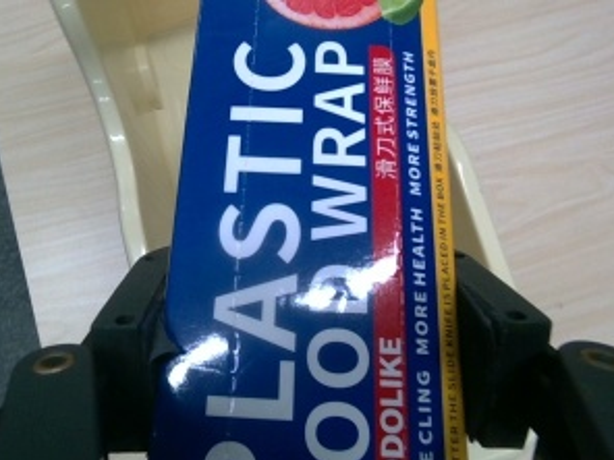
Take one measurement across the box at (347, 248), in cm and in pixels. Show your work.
Physical span ≈ 5.1 cm
Endpoints: (173, 248), (451, 248)
Span in the image = 451 − 173 = 278 px
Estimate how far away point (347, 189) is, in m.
0.085
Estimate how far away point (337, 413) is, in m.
0.072
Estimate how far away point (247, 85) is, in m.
0.091
